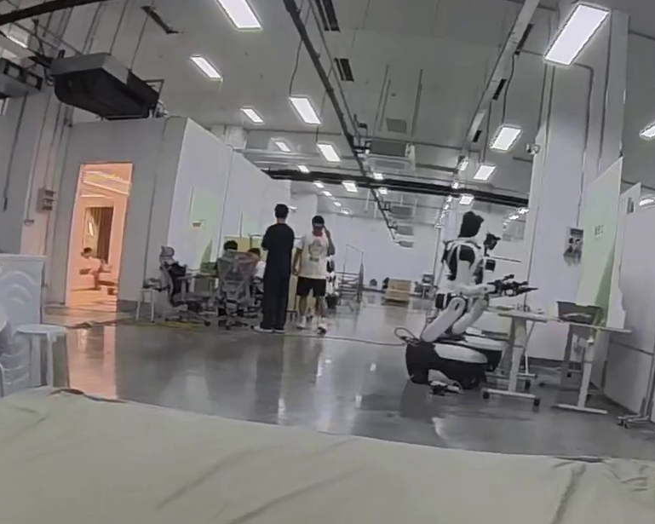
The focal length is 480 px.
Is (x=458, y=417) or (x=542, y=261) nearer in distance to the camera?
(x=458, y=417)

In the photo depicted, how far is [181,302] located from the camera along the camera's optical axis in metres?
6.890

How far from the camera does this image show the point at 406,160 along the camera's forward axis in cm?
893.3

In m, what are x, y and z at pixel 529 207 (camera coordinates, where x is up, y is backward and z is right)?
(0.811, -6.187, 2.672)

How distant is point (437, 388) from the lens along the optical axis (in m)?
3.880

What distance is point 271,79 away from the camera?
9126 mm

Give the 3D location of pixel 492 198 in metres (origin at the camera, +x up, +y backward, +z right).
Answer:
(1.130, -7.892, 2.728)

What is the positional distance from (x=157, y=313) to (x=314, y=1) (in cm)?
535.7

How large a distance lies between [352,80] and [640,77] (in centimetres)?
528.1

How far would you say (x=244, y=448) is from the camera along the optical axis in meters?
1.019

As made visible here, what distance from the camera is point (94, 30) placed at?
739.6 centimetres

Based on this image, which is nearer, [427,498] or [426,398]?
[427,498]

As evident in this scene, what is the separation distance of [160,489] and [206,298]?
6328 millimetres

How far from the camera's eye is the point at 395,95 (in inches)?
359.46

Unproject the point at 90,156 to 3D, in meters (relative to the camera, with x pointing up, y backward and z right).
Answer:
(1.888, -7.756, -4.055)

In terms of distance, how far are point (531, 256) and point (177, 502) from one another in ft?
19.887

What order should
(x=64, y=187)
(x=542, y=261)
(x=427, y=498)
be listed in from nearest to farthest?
1. (x=427, y=498)
2. (x=542, y=261)
3. (x=64, y=187)

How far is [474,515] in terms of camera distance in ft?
2.399

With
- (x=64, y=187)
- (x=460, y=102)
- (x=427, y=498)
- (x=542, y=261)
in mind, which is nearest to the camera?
(x=427, y=498)

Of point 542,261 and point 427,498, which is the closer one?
point 427,498

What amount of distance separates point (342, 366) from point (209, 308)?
9.496 ft

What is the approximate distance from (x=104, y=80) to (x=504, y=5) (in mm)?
5817

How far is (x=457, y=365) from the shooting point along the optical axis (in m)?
3.945
